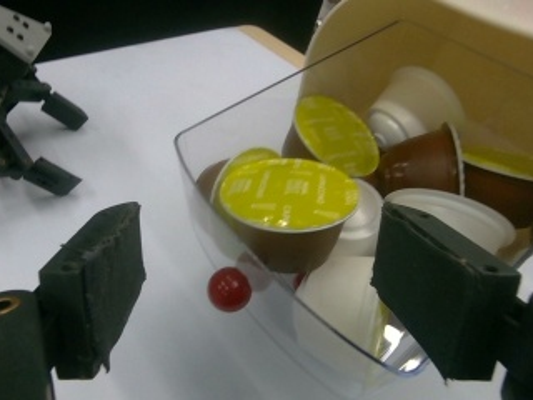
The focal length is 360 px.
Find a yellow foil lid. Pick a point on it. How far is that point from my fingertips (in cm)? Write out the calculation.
Where the fingertips would meet: pixel (254, 220), depth ≈ 11.2 cm
Yellow foil lid: pixel (282, 194), depth ≈ 13.3 cm
Forward = object depth - fingertip depth = 13.3 - 11.2 = 2.1 cm
Right of the fingertips ≈ 1.2 cm
Down from the fingertips ≈ -0.9 cm
Straight-line distance = √(forward² + right² + down²) = √(2.1² + 1.2² + (-0.9)²) = 2.6 cm
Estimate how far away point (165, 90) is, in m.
0.445
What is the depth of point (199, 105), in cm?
43.1
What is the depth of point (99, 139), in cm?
37.1
